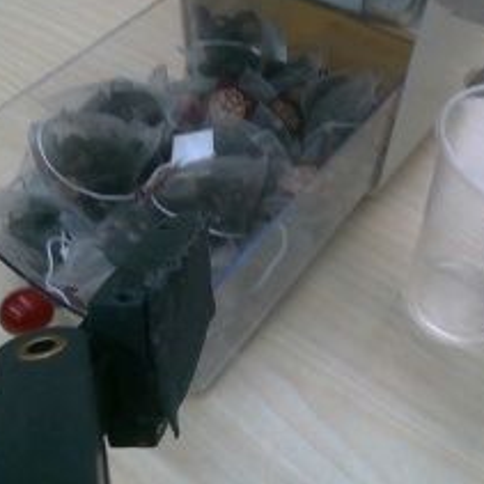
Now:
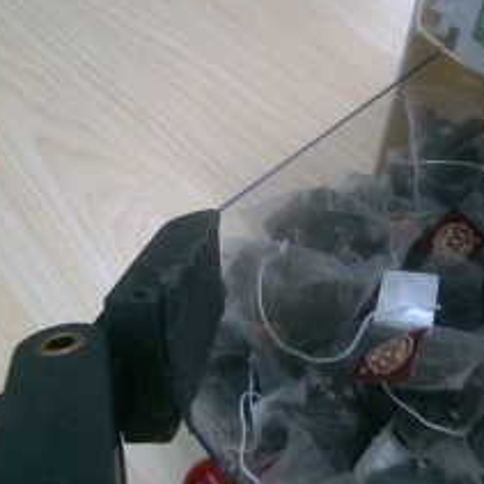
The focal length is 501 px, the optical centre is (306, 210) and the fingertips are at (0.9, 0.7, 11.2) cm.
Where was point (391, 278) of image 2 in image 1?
[179, 141]
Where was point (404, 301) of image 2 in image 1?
[189, 155]
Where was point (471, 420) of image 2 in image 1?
[242, 225]
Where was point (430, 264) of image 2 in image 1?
[208, 125]
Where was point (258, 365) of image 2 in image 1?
[68, 222]
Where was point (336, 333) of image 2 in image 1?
[125, 179]
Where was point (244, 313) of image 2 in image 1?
[46, 179]
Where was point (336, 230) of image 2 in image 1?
[132, 111]
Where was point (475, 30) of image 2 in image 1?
out of view
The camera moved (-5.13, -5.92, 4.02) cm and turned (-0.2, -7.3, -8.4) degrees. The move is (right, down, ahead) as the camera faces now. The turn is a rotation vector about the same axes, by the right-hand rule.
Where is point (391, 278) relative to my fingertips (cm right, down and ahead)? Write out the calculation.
In image 1: (179, 141)
Lens distortion: small
Without the rotation = (179, 141) rotated by (0.2, 7.3, 8.4) degrees = (256, 128)
Parallax in y = 128 − 278 = -150 px
Pixels from centre = 128 − 210 = -82 px
Depth = (focal length × move down − pixels from centre × move ahead) ÷ parallax = (501 × (-5.92) − (-82) × 4.02) ÷ (-150) = (-2965.92 − (-329.64)) ÷ (-150) = -2636.28 ÷ (-150) = 17.6 cm
Right of the camera = (x − centre x) × depth ÷ focal length = (391 − 306) × 17.6 ÷ 501 = 3.0 cm
Down from the camera = (y − centre y) × depth ÷ focal length = (278 − 210) × 17.6 ÷ 501 = 2.4 cm
Offset = (right, down, depth) − fingertips = (3.0, 2.4, 17.6) − (0.9, 0.7, 11.2) = (2.1, 1.7, 6.4) cm
Would closing now pinch that exact spot? no
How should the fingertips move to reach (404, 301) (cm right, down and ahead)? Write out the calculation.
In image 1: (189, 155)
Lens distortion: small
Without the rotation = (189, 155) rotated by (0.2, 7.3, 8.4) degrees = (264, 143)
Parallax in y = 143 − 301 = -158 px
Pixels from centre = 143 − 210 = -67 px
Depth = (focal length × move down − pixels from centre × move ahead) ÷ parallax = (501 × (-5.92) − (-67) × 4.02) ÷ (-158) = (-2965.92 − (-269.34)) ÷ (-158) = -2696.58 ÷ (-158) = 17.1 cm
Right of the camera = (x − centre x) × depth ÷ focal length = (404 − 306) × 17.1 ÷ 501 = 3.3 cm
Down from the camera = (y − centre y) × depth ÷ focal length = (301 − 210) × 17.1 ÷ 501 = 3.1 cm
Offset = (right, down, depth) − fingertips = (3.3, 3.1, 17.1) − (0.9, 0.7, 11.2) = (2.4, 2.4, 5.9) cm
Would closing now pinch that exact spot? no
